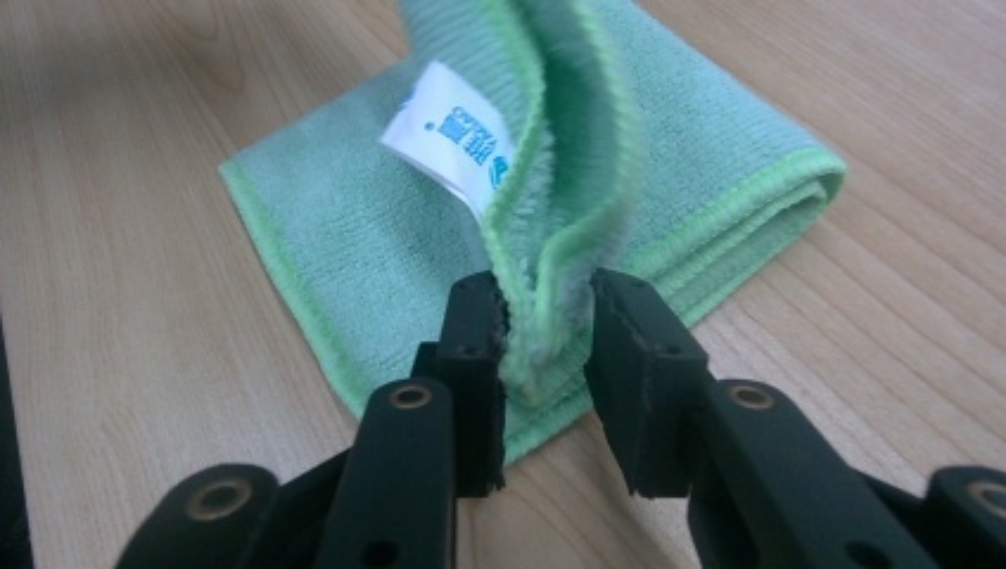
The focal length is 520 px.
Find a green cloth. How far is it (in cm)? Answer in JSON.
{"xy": [667, 181], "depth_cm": 12.6}
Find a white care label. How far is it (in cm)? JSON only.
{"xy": [444, 133], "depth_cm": 11.0}
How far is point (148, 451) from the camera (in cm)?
13.3
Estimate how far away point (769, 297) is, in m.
0.126
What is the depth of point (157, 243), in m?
0.165
